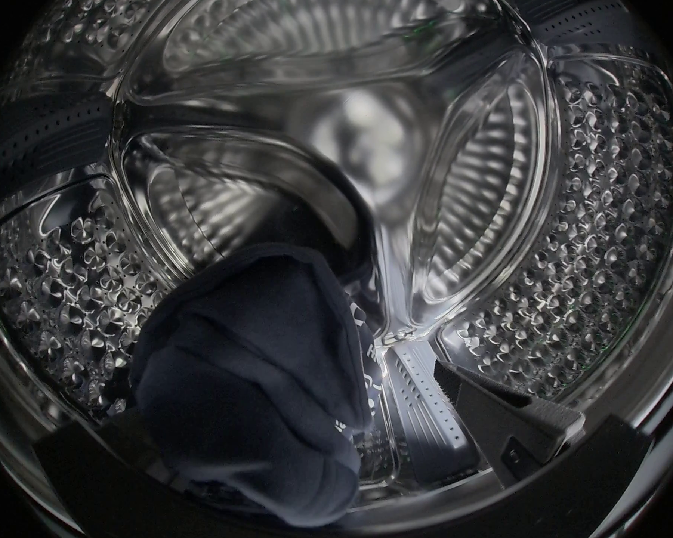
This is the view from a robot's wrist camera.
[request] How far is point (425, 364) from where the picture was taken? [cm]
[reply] 21.0 centimeters
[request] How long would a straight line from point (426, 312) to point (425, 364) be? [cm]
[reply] 6.9 centimeters
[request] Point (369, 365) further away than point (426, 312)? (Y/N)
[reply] N
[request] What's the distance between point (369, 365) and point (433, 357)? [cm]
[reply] 10.6 centimeters
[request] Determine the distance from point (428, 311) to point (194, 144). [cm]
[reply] 32.2 centimeters
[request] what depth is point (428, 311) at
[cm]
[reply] 24.7 centimeters
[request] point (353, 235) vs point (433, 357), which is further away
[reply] Point (433, 357)
